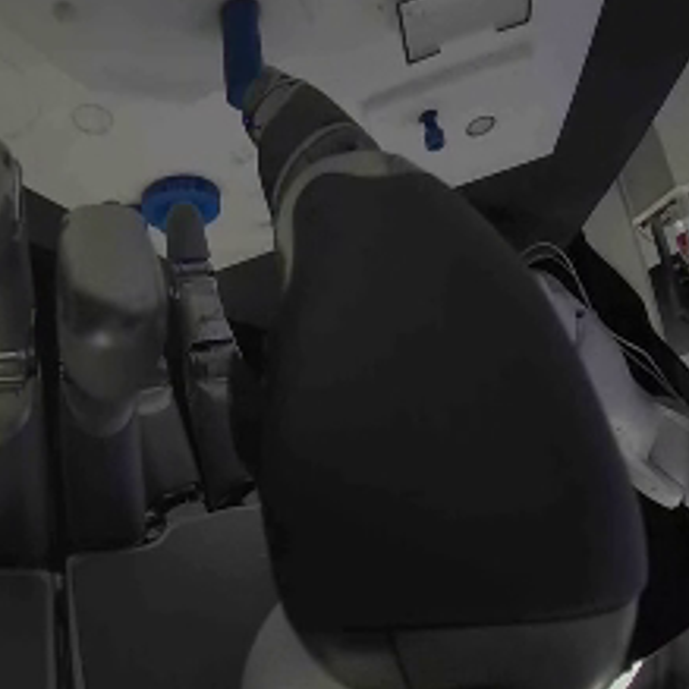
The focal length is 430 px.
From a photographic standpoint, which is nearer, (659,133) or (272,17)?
(272,17)

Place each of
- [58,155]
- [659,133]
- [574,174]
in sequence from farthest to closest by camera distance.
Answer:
[659,133] → [574,174] → [58,155]

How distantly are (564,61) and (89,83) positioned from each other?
28.8 centimetres

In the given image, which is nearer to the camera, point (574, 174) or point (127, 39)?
point (127, 39)

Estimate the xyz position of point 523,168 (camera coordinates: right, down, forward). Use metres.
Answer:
(0.178, -0.130, 0.382)

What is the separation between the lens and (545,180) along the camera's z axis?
1.377ft

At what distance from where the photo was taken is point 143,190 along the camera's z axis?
0.870ft

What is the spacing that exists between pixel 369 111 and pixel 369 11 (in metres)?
0.07

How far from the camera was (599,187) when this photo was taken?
0.48 metres

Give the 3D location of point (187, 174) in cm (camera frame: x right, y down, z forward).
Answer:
(-10.6, -9.1, 26.3)

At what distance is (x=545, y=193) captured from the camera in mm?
457

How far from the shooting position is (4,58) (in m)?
0.13

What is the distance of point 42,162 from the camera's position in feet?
0.68

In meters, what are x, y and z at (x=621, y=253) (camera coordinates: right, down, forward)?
(1.124, -0.248, 1.521)

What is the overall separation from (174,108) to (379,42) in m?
0.11

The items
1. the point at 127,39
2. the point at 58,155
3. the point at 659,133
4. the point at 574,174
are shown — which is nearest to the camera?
the point at 127,39

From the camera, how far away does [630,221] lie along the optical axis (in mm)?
1524

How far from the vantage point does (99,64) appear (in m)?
0.15

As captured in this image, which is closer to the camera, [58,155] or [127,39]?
[127,39]

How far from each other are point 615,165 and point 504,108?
0.26m

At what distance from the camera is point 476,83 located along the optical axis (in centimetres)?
23.5

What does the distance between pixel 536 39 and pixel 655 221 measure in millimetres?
1774

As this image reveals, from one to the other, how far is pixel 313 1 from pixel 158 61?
0.07 meters
